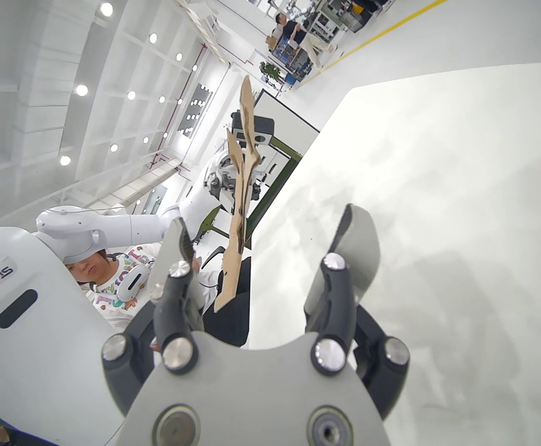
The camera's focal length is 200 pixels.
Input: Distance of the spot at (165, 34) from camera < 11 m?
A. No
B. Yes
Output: B.
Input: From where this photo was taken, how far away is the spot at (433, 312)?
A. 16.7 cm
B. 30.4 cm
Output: A.
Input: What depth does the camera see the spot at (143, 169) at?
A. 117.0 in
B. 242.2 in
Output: B.
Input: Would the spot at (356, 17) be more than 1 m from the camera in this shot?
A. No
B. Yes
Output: B.
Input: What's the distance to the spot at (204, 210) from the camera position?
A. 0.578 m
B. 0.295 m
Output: A.
